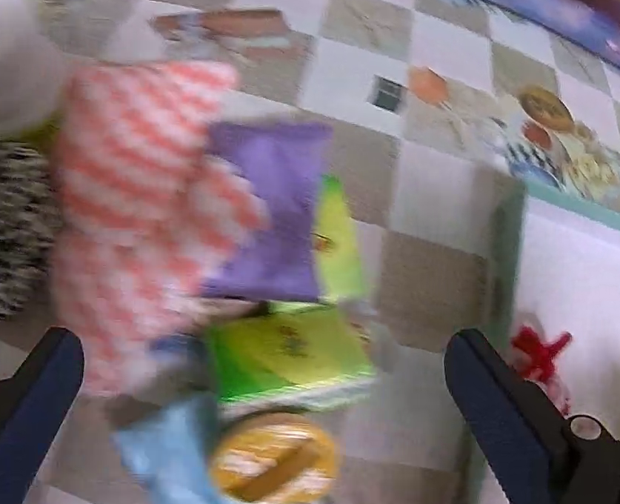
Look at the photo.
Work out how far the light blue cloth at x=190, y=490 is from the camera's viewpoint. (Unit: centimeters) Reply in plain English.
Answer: The depth of the light blue cloth at x=190, y=490 is 17 centimeters.
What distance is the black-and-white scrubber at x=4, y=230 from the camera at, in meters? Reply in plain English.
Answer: The z-distance from the camera to the black-and-white scrubber at x=4, y=230 is 0.16 meters.
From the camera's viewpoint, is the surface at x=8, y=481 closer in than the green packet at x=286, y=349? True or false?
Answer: true
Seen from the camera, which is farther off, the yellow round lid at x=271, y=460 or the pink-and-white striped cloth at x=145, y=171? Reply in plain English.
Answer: As for the yellow round lid at x=271, y=460 and the pink-and-white striped cloth at x=145, y=171, the farther away is the pink-and-white striped cloth.
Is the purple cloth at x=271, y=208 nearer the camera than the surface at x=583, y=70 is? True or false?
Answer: true
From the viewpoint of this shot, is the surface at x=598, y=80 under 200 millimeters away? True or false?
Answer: false
